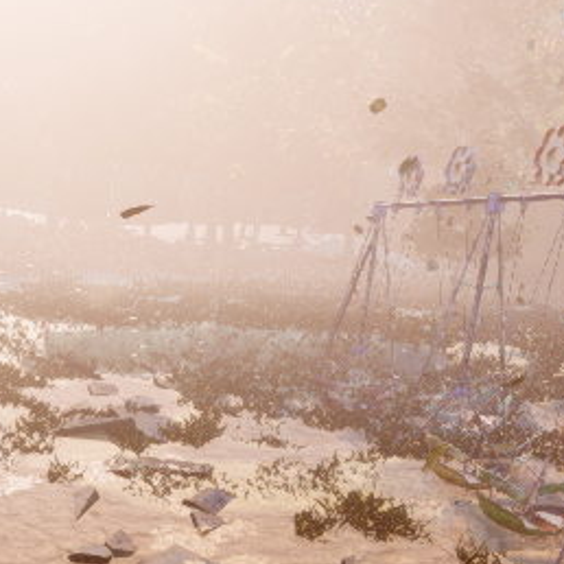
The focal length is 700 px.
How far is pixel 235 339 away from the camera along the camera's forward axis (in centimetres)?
3054

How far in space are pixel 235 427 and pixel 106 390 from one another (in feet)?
15.9

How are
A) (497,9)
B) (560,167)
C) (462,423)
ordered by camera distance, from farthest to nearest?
(497,9) → (462,423) → (560,167)

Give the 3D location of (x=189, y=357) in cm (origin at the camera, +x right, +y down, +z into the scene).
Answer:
(-364, 297, 2688)

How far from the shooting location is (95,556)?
9.72 m

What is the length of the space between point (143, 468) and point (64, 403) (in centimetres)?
583

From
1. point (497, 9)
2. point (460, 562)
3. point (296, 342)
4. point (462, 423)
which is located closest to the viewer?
point (460, 562)

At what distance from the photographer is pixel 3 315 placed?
29764 mm

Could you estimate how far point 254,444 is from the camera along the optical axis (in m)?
17.2

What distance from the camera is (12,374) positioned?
20.5 meters

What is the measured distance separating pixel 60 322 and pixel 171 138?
1566 inches

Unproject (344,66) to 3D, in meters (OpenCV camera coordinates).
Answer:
(4.81, -18.94, 72.64)

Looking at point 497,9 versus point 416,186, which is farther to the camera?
point 497,9

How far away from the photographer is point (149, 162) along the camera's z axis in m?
70.7

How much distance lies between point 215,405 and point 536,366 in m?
13.9

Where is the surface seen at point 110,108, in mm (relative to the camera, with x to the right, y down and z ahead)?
(-16545, -15857, 68479)

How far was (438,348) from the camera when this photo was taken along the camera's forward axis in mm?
29010

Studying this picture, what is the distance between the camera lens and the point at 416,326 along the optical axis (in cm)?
3185

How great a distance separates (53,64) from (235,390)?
57167 mm

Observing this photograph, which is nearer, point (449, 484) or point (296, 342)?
point (449, 484)

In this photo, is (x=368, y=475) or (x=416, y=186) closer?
(x=368, y=475)

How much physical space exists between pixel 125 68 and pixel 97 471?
58.7m

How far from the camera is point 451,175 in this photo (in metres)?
19.6
